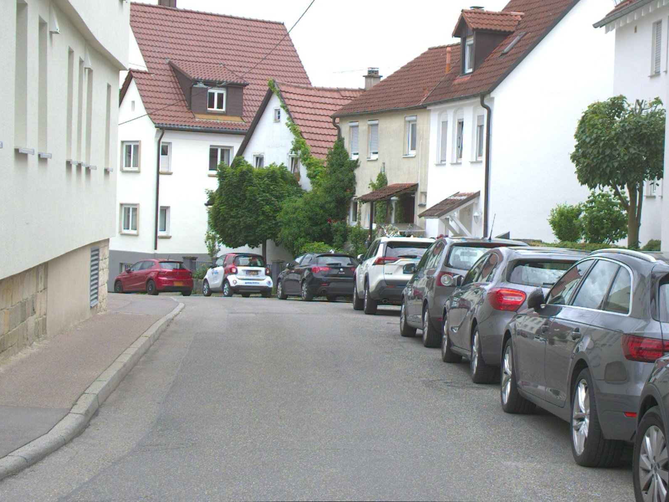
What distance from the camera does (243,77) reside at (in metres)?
67.4

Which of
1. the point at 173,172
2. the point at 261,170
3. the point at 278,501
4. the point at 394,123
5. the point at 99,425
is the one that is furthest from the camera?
the point at 173,172

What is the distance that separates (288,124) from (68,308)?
40.0m

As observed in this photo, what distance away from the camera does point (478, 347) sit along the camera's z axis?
14.7m

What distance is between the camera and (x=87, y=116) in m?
19.2

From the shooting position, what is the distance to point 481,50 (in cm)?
4442

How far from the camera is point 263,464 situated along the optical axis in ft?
30.6

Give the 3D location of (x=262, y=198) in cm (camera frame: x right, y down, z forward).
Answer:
(-273, -200, 5445)

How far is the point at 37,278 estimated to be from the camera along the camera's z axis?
15.6m

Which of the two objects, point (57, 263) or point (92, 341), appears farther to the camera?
point (92, 341)

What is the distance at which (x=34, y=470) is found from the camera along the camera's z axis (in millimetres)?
8970

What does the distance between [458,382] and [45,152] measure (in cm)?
481

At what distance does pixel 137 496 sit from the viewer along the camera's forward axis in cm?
829

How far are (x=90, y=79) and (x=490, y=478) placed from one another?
12369mm

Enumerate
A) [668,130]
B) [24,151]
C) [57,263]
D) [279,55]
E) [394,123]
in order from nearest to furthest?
[24,151] < [57,263] < [668,130] < [394,123] < [279,55]

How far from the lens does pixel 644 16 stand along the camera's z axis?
33888 mm

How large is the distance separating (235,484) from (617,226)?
78.4ft

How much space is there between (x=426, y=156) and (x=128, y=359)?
32.1 metres

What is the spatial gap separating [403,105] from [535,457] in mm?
39103

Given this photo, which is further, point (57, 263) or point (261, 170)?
point (261, 170)

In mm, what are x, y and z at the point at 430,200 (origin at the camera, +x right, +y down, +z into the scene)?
(3104, -1633, 46429)

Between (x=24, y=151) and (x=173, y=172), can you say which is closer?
(x=24, y=151)

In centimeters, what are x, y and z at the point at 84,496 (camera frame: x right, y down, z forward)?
(-144, 140, 825)
